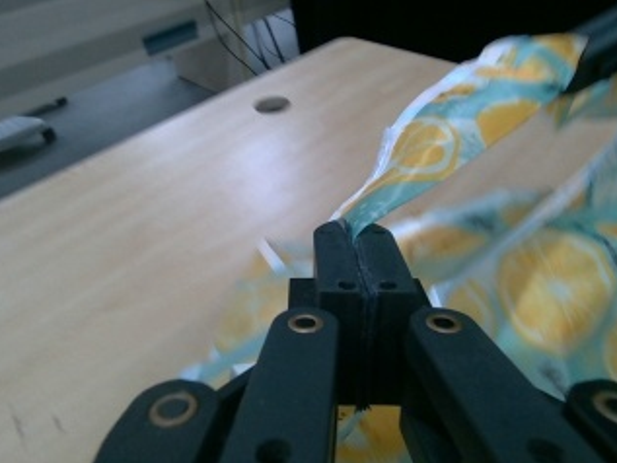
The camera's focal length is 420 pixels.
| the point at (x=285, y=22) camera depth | 187.5 cm |
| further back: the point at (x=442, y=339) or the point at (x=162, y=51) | the point at (x=162, y=51) |
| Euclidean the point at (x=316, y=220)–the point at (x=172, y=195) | 16.1 cm |
